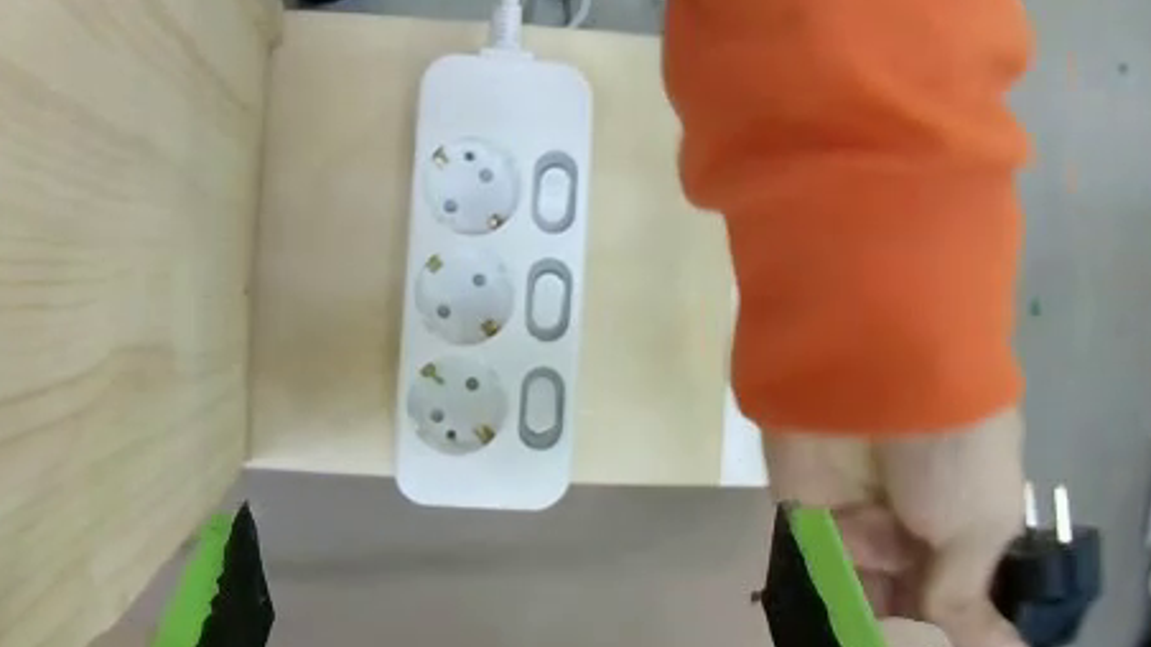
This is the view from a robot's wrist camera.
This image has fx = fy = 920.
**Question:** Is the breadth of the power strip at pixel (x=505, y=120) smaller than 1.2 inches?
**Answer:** nope

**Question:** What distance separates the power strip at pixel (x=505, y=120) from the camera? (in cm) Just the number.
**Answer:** 35.3

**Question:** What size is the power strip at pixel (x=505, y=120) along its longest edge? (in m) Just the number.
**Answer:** 0.176

